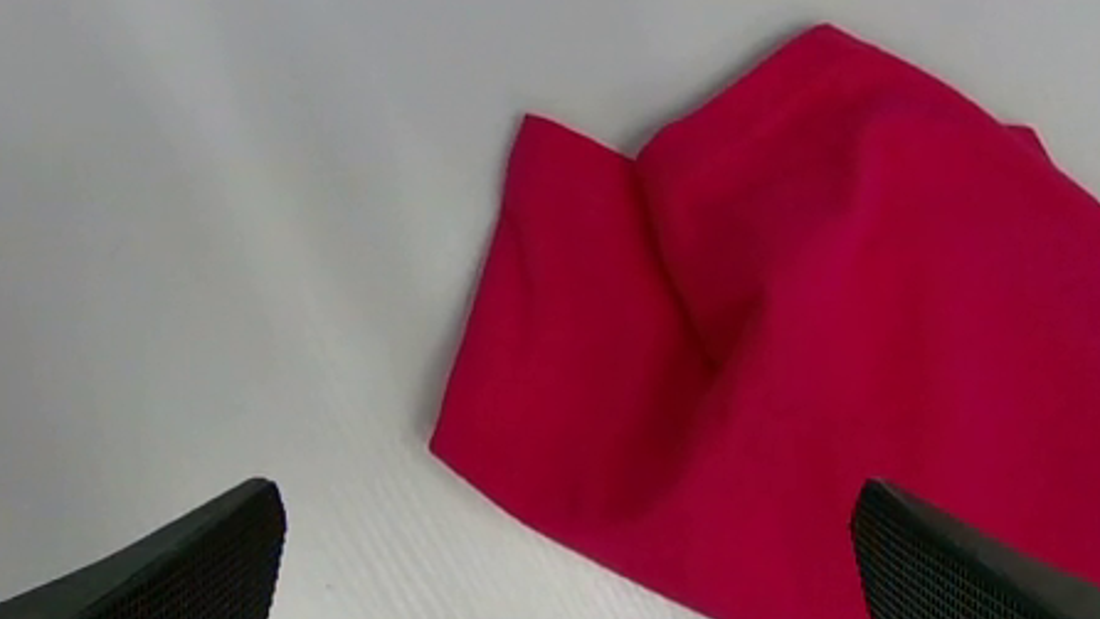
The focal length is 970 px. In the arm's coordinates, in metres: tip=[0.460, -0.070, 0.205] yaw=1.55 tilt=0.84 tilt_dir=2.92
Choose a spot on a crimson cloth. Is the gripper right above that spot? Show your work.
Crimson cloth: pixel (844, 279)
Spot straight below the gripper: (454, 405)
Error right in the image: about 0.137 m
Error up in the image: about 0.044 m
Image right, in the arm's axes = (cos(yaw), sin(yaw)) = (cos(1.55), sin(1.55)) = (0.021, 1.000)
Image up, in the arm's axes = (-sin(yaw), cos(yaw)) = (-1.000, 0.021)
Move = error right * image right + error up * image up = 0.137 * (0.021, 1.000) + 0.044 * (-1.000, 0.021) = (-0.041, 0.138) m
Target = tip + move = (0.460, -0.070) + (-0.041, 0.138) = (0.419, 0.068) m
Length of the move = sqrt((-0.041)^2 + 0.138^2) = 0.144 m
Lined up (within 0.02 m)? 0.144 >= 0.02, so no
